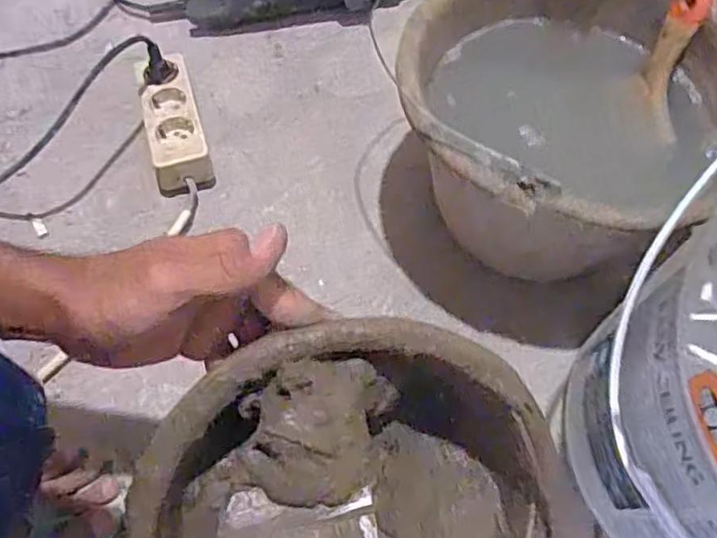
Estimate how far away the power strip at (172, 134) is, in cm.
67.4
